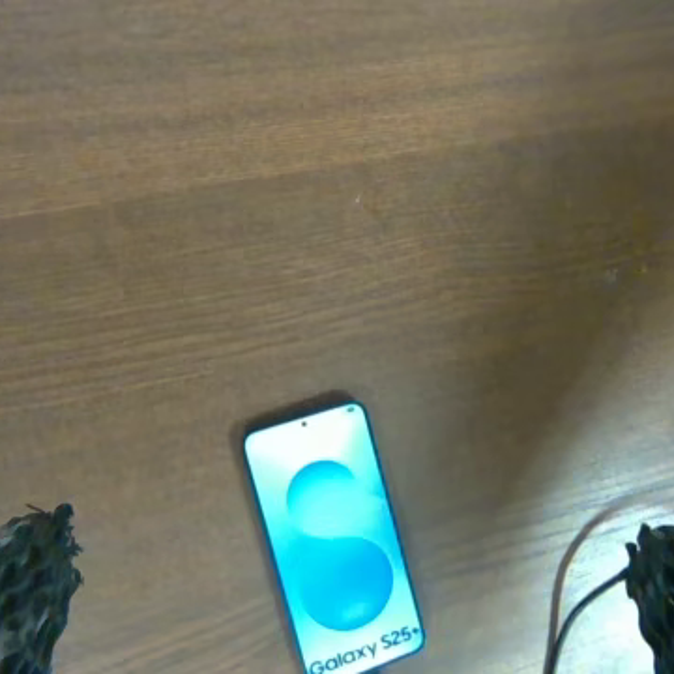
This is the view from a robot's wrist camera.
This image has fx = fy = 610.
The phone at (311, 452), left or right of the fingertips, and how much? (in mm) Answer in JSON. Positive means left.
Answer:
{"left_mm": 30}
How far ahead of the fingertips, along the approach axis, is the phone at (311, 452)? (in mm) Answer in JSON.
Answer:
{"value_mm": 215}
